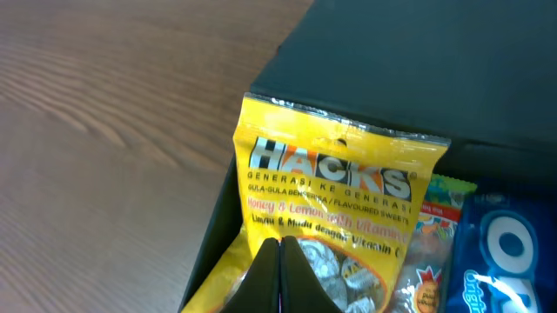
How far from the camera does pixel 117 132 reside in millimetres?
304

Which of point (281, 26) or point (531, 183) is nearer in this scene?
point (531, 183)

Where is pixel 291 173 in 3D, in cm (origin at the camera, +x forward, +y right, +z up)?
(15.0, 0.8, -1.0)

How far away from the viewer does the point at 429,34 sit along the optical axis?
0.630 feet

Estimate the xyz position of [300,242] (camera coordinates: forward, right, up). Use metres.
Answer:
(0.141, 0.012, -0.043)

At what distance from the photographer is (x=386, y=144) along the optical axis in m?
0.147

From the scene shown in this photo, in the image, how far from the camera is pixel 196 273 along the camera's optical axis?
157mm

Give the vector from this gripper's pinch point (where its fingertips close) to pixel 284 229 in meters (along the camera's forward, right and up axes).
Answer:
(0.049, 0.004, -0.003)

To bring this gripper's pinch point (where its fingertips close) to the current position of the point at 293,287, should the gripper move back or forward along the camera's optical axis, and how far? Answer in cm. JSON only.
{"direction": "back", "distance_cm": 3.1}

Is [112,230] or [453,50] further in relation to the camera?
[112,230]

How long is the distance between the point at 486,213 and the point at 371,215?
8.1 centimetres

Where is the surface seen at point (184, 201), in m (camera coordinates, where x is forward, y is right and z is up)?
(0.261, -0.084, -0.043)

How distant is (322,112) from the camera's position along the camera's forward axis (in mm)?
157

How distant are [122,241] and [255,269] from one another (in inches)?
9.82

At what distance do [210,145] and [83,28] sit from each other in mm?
261

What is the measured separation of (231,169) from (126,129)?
0.189 m

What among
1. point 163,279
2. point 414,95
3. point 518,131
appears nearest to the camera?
point 518,131

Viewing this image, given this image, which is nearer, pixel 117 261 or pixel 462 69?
pixel 462 69

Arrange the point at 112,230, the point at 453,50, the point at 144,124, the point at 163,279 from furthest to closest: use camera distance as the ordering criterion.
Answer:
the point at 144,124, the point at 112,230, the point at 163,279, the point at 453,50

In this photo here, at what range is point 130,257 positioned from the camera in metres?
0.263

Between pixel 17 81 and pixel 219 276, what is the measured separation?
1.368 feet

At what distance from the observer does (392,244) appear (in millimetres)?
138

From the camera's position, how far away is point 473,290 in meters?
0.155

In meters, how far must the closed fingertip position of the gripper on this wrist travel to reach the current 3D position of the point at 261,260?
0.019

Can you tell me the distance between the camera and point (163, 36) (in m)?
0.320

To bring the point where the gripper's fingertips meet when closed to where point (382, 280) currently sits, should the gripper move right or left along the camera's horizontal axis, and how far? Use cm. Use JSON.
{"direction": "right", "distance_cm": 5.2}

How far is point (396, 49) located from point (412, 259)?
136 mm
